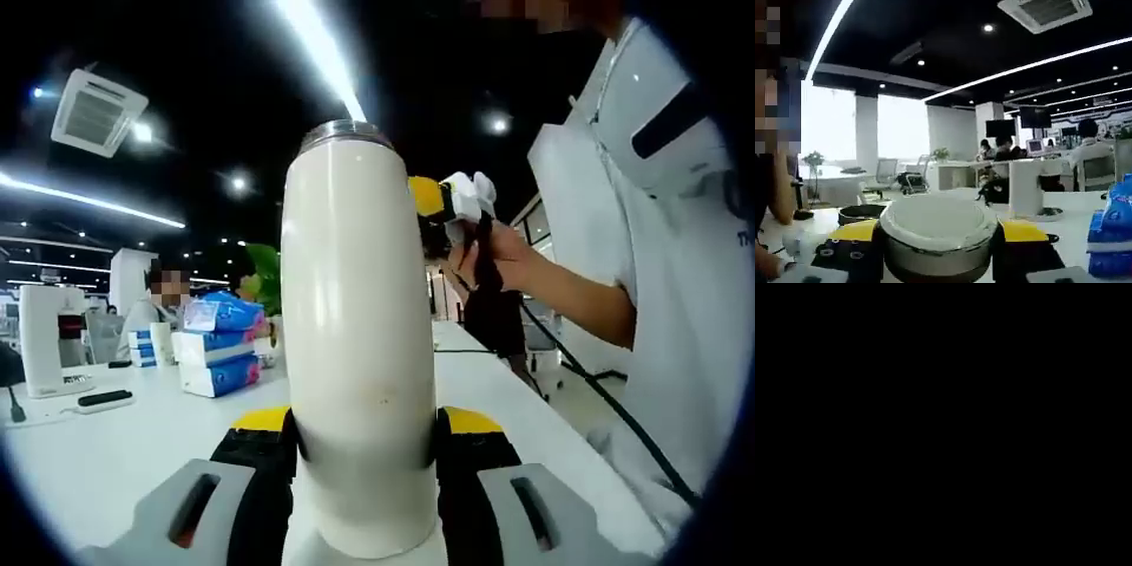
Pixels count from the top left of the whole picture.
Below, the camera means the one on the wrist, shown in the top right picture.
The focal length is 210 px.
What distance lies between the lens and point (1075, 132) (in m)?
4.594

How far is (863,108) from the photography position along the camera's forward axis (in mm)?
5146

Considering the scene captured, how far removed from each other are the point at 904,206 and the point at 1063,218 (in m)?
0.706

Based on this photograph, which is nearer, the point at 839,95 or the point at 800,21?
the point at 800,21

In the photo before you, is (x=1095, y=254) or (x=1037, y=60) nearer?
(x=1095, y=254)

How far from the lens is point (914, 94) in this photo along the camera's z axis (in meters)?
5.947

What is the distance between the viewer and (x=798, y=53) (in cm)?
310.4

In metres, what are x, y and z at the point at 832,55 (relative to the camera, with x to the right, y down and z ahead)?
(-2.241, -1.713, 3.600)

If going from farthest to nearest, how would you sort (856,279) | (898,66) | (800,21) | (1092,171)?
(898,66), (800,21), (1092,171), (856,279)

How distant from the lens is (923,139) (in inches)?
240.25

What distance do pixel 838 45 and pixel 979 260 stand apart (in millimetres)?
4197

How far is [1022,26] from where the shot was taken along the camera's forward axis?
299.3 centimetres

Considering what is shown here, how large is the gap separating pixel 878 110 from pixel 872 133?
672 millimetres

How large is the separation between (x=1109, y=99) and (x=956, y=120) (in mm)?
4970

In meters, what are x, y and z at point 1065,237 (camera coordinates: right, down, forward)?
(0.334, 0.267, 0.467)

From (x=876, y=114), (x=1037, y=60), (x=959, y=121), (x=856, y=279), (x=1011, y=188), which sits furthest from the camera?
(x=959, y=121)

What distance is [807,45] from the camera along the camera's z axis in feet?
9.636

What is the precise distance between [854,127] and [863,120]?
34.3 cm

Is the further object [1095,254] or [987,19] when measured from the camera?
[987,19]

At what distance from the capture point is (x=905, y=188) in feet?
10.400

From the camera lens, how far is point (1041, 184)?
25.99 inches

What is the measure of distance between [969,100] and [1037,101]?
2092 mm

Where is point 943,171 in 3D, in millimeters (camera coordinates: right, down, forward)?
(13, 596, 4238)
